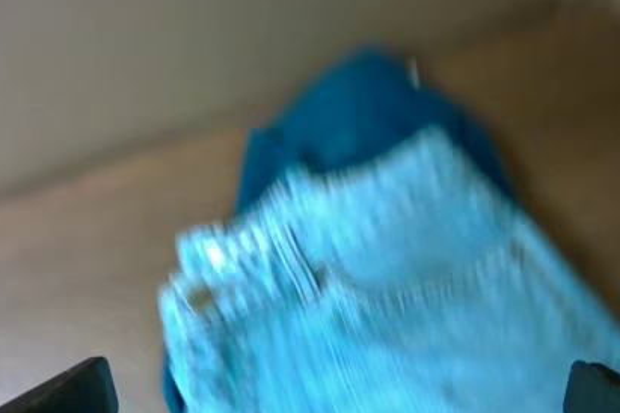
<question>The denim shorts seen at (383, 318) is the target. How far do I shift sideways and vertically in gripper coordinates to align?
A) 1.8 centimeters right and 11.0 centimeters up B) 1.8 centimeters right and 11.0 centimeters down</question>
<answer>B</answer>
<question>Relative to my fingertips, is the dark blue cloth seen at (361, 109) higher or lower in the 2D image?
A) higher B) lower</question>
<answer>A</answer>
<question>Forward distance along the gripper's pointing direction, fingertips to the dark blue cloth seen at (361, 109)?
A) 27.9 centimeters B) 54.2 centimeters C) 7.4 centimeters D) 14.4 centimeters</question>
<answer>A</answer>
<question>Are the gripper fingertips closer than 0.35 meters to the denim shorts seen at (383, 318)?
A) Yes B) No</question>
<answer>A</answer>
